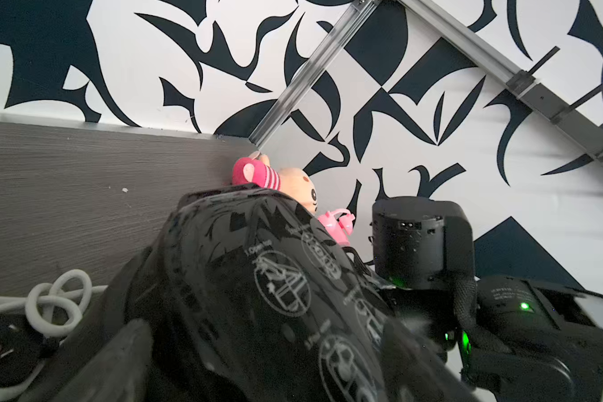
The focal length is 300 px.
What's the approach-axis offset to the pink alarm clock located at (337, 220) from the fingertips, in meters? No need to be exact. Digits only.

0.36

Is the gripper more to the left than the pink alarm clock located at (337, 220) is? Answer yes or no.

yes

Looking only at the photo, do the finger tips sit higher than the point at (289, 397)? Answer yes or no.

yes

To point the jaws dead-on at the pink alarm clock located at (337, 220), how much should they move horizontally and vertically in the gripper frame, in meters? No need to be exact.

right 0.14, down 0.22

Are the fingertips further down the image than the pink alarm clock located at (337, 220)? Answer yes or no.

yes

